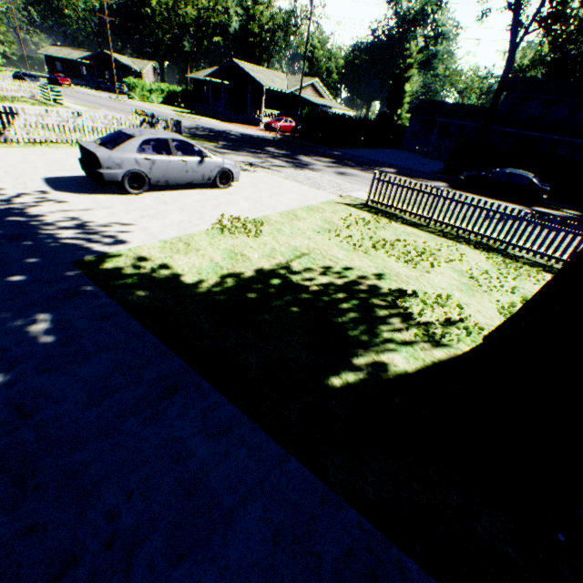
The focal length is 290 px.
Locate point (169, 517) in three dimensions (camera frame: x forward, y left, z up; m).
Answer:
(2.33, 0.97, -1.81)

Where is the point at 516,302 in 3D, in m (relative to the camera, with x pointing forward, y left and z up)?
(6.33, -4.89, -0.25)

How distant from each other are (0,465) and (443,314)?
628 cm

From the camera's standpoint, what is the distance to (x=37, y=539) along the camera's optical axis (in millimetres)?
2111

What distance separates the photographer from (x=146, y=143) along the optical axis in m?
8.41

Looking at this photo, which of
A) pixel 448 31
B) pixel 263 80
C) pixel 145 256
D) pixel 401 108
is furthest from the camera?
pixel 448 31

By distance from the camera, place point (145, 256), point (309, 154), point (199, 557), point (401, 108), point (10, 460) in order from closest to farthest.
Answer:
point (199, 557) < point (10, 460) < point (145, 256) < point (309, 154) < point (401, 108)

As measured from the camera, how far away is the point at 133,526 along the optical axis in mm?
2256

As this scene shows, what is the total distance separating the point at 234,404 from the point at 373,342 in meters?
2.36

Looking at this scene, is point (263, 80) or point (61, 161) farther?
point (263, 80)

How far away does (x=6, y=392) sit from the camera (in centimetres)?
301

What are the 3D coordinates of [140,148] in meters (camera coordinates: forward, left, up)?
(8.33, 4.31, 4.07)

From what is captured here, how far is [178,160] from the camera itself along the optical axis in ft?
29.7

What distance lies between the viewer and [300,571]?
218cm

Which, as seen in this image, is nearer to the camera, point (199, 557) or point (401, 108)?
point (199, 557)

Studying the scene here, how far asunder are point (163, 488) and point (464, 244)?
10034 millimetres

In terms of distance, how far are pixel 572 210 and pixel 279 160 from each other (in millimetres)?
18268

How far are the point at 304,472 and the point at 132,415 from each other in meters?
1.83

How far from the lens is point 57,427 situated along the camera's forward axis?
9.14 ft

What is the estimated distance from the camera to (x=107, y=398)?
3111 mm

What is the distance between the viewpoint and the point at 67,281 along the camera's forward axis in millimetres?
4719

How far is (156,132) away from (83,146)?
6.57 feet

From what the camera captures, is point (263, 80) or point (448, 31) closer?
point (263, 80)
